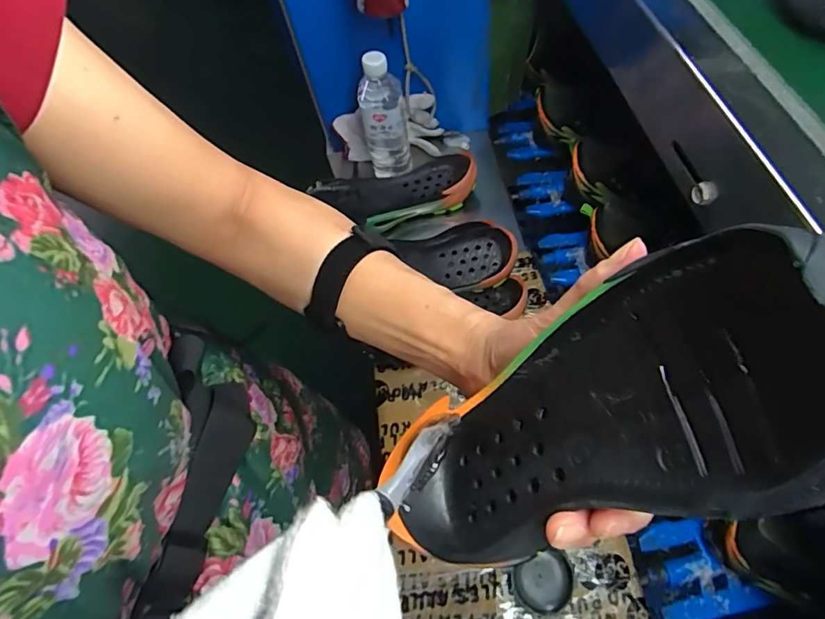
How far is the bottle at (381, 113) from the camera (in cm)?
72.7
